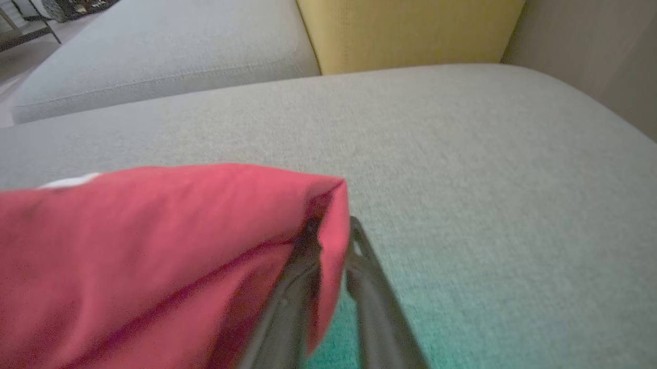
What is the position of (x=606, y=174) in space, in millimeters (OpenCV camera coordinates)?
(198, -7, 174)

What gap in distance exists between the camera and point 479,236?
0.143 meters

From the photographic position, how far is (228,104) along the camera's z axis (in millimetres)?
263

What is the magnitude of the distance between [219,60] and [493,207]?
0.453m

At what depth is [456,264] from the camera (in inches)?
5.22

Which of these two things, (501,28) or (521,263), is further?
(501,28)

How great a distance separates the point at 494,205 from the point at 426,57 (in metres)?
0.326

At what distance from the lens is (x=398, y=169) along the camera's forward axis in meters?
0.181

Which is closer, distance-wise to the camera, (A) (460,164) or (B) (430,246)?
(B) (430,246)

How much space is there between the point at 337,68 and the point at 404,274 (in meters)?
0.392

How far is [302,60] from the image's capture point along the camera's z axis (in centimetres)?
47.6

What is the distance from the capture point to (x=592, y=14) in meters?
0.303

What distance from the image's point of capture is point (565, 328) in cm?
10.9

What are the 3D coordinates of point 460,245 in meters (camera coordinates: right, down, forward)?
(0.074, 0.034, 0.140)

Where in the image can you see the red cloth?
(152, 241)

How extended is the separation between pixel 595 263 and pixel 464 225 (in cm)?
7.0

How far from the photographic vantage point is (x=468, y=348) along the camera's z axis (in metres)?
0.107

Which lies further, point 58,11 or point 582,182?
point 58,11
